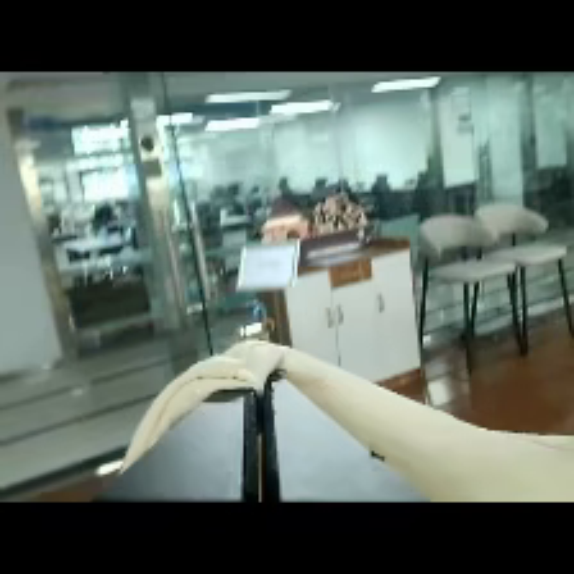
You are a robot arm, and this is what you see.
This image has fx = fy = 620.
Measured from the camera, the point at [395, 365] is 319.4 centimeters away.
